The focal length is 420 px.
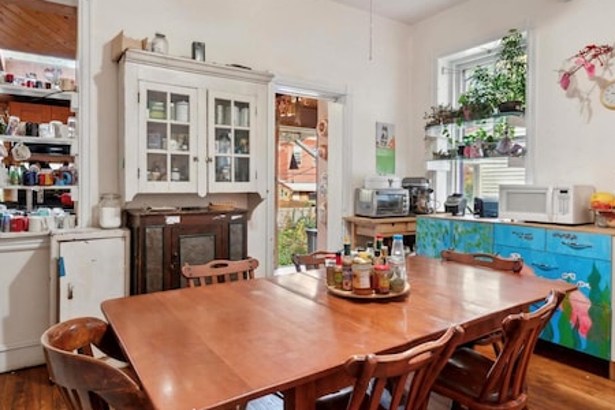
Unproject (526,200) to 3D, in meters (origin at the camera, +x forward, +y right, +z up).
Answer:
(3.21, 1.68, 0.05)

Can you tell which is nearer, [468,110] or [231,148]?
[231,148]

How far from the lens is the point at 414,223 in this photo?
13.7 ft

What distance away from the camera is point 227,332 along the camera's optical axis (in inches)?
54.7

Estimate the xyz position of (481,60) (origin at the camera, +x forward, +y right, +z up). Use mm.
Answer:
(4134, 1767, 1469)

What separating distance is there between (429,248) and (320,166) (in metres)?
1.50

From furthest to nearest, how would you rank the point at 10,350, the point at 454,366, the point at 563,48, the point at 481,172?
1. the point at 481,172
2. the point at 563,48
3. the point at 10,350
4. the point at 454,366

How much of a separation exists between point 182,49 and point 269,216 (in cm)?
156

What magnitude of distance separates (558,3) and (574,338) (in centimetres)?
261

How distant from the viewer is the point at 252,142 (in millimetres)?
3342

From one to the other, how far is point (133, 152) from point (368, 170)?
2.43m

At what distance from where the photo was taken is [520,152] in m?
3.66

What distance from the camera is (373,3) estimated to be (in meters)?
4.07

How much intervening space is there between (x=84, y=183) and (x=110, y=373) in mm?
2253

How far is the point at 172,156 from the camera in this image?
3.02 metres

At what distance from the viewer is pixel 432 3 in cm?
408

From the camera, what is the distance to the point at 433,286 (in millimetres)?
1987

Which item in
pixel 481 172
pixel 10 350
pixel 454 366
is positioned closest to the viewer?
pixel 454 366

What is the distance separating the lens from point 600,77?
3141 mm

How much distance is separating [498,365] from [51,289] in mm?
2598

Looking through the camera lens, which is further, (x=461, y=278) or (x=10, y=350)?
(x=10, y=350)

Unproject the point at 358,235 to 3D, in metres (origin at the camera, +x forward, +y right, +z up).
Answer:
(4.29, 0.52, -0.30)
